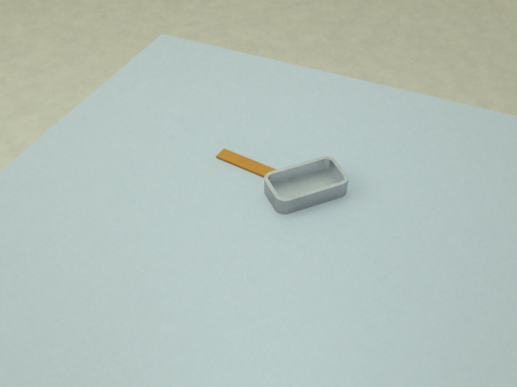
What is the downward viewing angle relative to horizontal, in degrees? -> 44 degrees.
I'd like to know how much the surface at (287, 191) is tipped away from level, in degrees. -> 0 degrees.
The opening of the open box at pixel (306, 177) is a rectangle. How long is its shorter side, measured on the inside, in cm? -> 4 cm.
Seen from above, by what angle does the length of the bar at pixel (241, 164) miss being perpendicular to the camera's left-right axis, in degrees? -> 58 degrees.
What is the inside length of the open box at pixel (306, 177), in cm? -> 8 cm.
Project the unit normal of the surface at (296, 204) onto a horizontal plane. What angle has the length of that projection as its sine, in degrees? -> 90 degrees.
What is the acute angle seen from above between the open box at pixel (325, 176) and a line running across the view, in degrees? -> 23 degrees.
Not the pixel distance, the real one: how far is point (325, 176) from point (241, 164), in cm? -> 10 cm.
